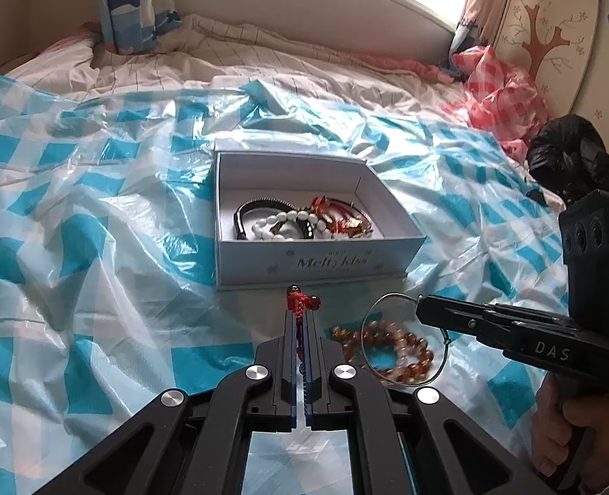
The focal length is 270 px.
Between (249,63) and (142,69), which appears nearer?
(142,69)

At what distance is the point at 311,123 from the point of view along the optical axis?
46.2 cm

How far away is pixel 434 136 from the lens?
0.611 metres

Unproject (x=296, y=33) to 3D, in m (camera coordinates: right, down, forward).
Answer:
(-0.022, -0.828, 0.806)

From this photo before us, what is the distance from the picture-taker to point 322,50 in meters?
0.848

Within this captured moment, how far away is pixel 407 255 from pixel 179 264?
198 millimetres

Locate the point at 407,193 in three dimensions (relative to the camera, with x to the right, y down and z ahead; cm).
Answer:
(14.2, -7.5, 35.1)

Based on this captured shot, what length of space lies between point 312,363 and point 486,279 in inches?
10.66

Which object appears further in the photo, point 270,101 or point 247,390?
point 270,101

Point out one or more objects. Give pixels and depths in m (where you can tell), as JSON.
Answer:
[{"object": "red checked bag", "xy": [498, 88], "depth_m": 0.811}, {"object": "thin silver hoop bangle", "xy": [401, 342]}, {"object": "crinkled blue-and-white checked plastic sheet", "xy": [76, 272], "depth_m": 0.151}, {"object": "red cord bracelet", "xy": [301, 301]}, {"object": "white jewelry box", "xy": [313, 263], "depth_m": 0.208}, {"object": "blue pillow", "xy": [129, 13]}]

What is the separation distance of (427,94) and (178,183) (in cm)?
104.3

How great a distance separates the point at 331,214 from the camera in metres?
0.294

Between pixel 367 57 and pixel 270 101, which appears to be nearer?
pixel 270 101

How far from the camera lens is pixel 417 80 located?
949 mm

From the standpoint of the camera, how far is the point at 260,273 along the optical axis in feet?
0.656

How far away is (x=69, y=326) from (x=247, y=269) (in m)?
0.148

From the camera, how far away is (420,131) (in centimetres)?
59.7

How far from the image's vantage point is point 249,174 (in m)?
0.288
